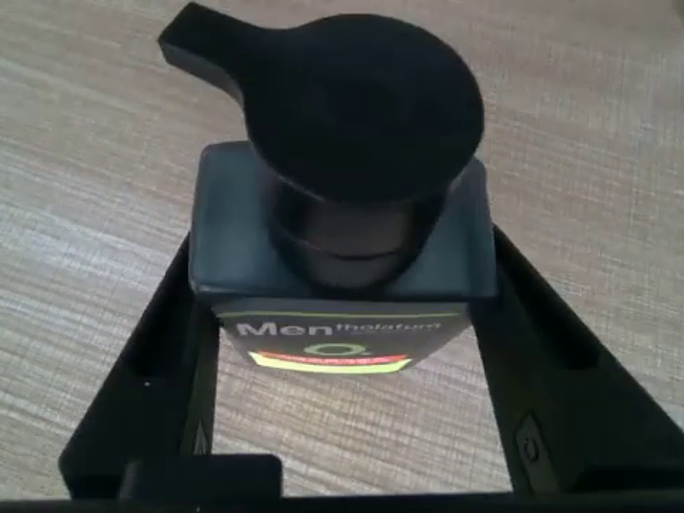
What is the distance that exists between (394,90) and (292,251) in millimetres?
31

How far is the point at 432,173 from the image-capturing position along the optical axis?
0.066m

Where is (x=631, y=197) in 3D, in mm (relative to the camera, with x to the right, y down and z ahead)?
(134, -27, 227)

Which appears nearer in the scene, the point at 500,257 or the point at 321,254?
the point at 321,254

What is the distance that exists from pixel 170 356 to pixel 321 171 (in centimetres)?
4.8

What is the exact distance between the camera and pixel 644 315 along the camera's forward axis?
20.7 centimetres

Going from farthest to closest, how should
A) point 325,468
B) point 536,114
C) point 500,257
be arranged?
point 536,114, point 325,468, point 500,257

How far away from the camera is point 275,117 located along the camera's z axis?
0.222ft

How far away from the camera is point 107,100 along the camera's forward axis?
215mm

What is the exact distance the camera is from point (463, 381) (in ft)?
0.616

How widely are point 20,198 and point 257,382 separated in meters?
0.134

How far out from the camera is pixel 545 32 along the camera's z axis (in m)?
0.259

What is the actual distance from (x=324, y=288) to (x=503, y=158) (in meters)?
0.169

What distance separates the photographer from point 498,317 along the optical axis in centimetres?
10.0

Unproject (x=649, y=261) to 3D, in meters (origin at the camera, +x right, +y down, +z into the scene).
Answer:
(0.134, 0.002, 0.216)

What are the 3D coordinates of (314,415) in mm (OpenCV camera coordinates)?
(-11, 61, 177)

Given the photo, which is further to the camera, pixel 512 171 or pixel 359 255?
pixel 512 171

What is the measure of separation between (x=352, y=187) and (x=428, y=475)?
0.476 feet

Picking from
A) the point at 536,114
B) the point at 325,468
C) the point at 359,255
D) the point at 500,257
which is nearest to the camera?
the point at 359,255

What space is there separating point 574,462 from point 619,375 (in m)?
0.020

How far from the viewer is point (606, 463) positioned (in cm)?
7.0

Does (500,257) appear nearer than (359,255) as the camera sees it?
No

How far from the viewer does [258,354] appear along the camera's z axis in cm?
12.4
